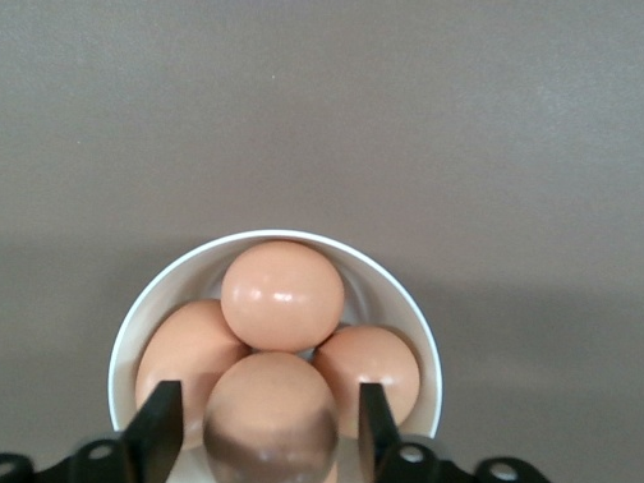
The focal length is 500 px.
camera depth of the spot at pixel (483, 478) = 106 mm
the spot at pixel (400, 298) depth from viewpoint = 178 mm
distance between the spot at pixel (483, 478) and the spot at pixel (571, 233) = 145 mm
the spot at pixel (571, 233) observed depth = 219 mm
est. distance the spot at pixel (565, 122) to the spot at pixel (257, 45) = 134 mm
